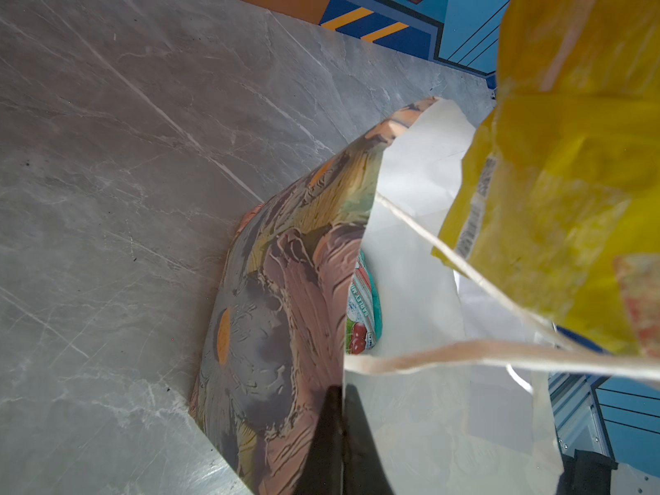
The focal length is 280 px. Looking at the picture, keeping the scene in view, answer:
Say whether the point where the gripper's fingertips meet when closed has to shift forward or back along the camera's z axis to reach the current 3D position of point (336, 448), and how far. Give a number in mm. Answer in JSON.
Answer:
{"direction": "back", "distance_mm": 26}

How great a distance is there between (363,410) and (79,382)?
11.83 inches

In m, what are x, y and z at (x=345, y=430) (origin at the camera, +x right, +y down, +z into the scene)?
(0.004, 0.045, 0.073)

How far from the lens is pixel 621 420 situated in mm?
639

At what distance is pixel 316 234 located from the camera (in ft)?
0.346

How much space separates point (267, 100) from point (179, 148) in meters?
0.139

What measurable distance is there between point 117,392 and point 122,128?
249mm

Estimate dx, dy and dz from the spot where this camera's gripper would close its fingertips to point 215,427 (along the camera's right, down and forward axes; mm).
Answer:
(-76, 57, 87)

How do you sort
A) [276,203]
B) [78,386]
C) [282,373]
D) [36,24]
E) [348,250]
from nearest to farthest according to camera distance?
[348,250]
[282,373]
[276,203]
[78,386]
[36,24]

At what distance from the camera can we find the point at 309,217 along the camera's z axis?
115mm

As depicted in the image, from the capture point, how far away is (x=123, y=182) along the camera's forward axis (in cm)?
30.0

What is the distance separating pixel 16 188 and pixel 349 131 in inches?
15.35

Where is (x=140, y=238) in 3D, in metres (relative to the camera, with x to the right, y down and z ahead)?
(-0.195, -0.009, 0.298)

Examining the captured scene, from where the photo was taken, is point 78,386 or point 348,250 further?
point 78,386

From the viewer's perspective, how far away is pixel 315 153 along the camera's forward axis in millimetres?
416

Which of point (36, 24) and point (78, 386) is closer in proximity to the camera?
point (78, 386)

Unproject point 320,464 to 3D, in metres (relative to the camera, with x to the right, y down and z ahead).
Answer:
(-0.002, 0.046, 0.064)

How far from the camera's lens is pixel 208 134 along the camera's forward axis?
13.70 inches

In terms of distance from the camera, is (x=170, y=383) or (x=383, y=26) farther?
(x=383, y=26)

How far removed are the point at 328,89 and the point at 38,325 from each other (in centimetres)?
43.9

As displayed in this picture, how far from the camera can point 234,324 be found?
16.6 centimetres

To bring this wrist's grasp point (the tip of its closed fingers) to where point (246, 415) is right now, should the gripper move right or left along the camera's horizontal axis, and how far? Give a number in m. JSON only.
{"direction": "left", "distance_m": 0.042}

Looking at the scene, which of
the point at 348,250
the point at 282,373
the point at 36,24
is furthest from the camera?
the point at 36,24

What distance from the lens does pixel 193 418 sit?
0.289 m

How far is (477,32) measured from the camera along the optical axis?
54.5 centimetres

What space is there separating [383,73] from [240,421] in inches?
22.15

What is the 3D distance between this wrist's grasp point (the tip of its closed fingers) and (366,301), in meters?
0.207
